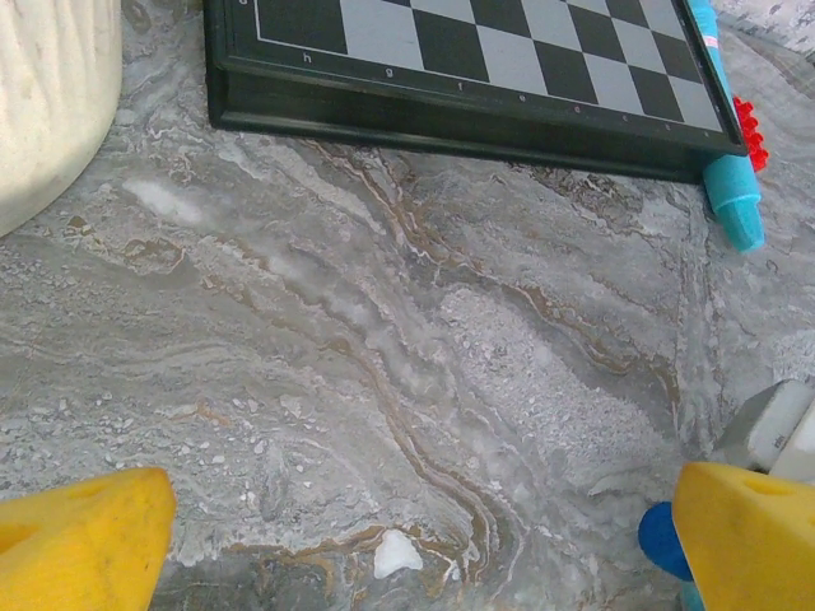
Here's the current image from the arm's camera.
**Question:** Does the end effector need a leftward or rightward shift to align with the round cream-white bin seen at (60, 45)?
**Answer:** Left

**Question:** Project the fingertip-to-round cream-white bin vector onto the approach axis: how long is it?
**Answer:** Around 0.095 meters

